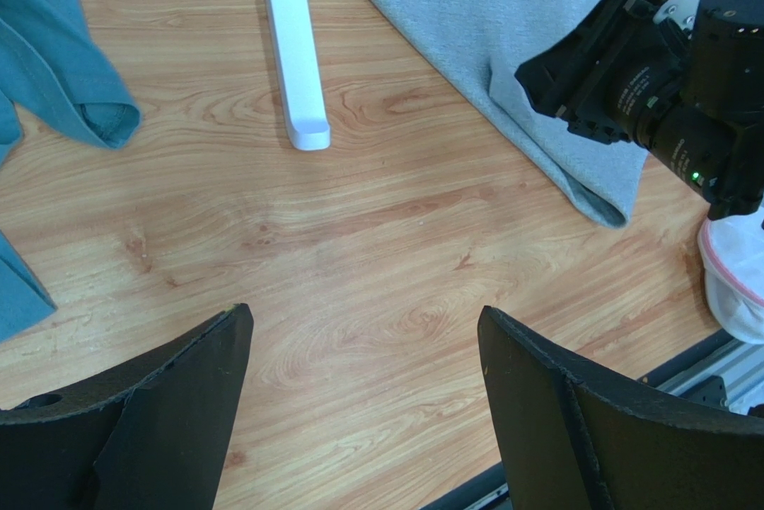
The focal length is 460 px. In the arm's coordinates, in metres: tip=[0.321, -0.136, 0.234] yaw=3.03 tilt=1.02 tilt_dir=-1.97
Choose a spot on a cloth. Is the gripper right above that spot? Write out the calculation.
Cloth: pixel (3, 52)
Spot straight below the gripper: (243, 303)
Offset right in the image ≈ -0.153 m
Offset up in the image ≈ 0.150 m
Image right, in the arm's axes = (cos(yaw), sin(yaw)) = (cos(3.03), sin(3.03)) = (-0.994, 0.111)
Image up, in the arm's axes = (-sin(yaw), cos(yaw)) = (-0.111, -0.994)
Move = offset right × image right + offset up × image up = -0.153 × (-0.994, 0.111) + 0.150 × (-0.111, -0.994) = (0.135, -0.166) m
Goal = tip + move = (0.321, -0.136) + (0.135, -0.166) = (0.456, -0.302) m
Distance to move = √(0.135² + (-0.166)²) = 0.214 m
Lined up (within 0.02 m)? 0.214 ≥ 0.02, so no
